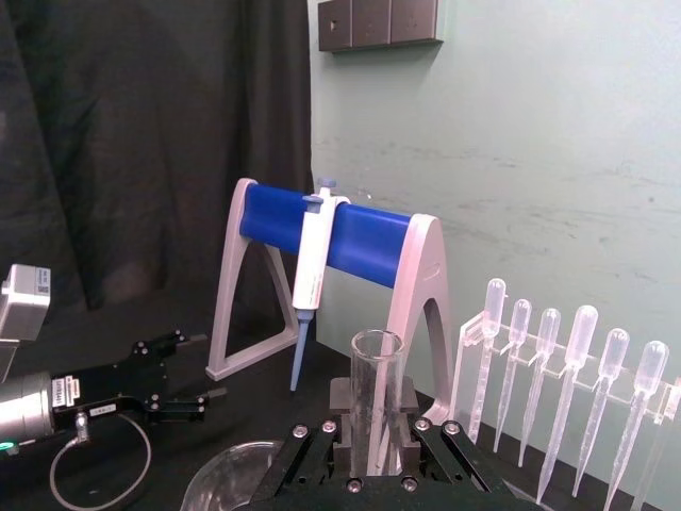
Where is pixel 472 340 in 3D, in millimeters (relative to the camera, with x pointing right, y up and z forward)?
(117, -74, 369)

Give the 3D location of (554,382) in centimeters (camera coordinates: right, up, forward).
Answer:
(40.3, -23.7, 78.0)

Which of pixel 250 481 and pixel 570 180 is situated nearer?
pixel 250 481

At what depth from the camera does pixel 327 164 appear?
3.191 feet

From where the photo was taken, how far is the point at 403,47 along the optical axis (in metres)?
0.771

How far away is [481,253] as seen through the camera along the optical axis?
0.791 m

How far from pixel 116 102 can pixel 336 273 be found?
59.7cm

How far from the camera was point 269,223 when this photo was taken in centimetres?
52.4

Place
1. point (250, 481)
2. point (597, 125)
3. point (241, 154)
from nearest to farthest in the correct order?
point (250, 481) < point (597, 125) < point (241, 154)

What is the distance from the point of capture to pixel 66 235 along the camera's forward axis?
72.3 centimetres

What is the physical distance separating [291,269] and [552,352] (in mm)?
774

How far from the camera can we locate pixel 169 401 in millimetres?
412

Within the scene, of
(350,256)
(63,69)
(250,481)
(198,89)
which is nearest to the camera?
(250,481)

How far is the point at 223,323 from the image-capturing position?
592mm

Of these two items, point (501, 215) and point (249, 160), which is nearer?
point (501, 215)

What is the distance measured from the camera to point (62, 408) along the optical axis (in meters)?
0.370

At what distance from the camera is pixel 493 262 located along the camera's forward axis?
0.779m

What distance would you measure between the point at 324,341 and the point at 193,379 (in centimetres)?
60.9

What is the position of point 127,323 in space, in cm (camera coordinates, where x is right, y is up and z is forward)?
(-38.3, -12.0, 75.0)

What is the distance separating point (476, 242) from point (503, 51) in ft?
1.069

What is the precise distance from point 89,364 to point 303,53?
69.8 cm

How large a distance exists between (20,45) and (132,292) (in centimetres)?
45.2

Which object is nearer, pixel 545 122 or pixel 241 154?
pixel 545 122
